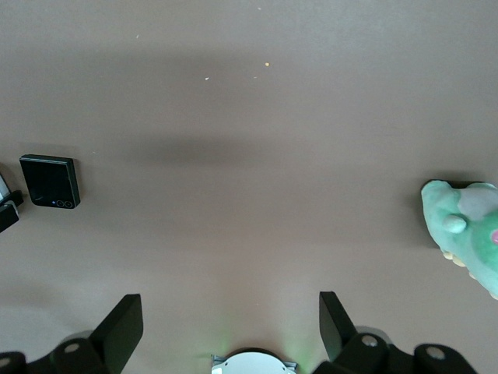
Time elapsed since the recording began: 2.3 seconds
<question>Distance the end effector must still advance to draw even with the green plush toy at (465,234)? (Unit: cm) Leave out the unit.</question>
<answer>19.9</answer>
<question>If I wanted my jaws lined up with the green plush toy at (465,234), how far would I slide sideways? (Unit: cm) Leave out the unit. Count right as positive.</question>
<answer>27.7</answer>
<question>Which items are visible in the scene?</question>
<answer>The view shows a green plush toy, a black square object, a partly visible dark and light object at the left edge, a white rounded object at the bottom edge, and black gripper fingers on a greyish surface.</answer>
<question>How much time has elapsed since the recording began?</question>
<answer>The elapsed time since the recording began is 2.3 seconds.</answer>
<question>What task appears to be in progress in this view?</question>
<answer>The gripper appears to be positioned over a surface with several objects, although no specific task is evident.</answer>
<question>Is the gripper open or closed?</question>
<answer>The gripper is open.</answer>
